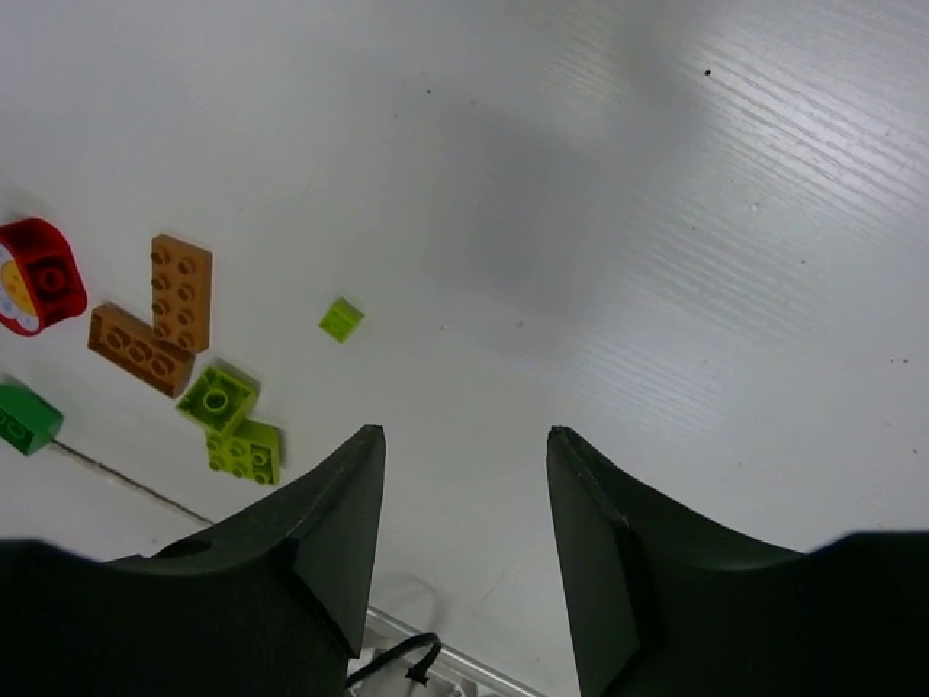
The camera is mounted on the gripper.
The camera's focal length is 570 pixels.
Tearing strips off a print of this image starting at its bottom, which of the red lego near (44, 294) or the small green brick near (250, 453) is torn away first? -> the small green brick
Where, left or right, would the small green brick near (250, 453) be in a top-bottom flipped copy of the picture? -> left
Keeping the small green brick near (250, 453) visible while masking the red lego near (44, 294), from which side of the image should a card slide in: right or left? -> left
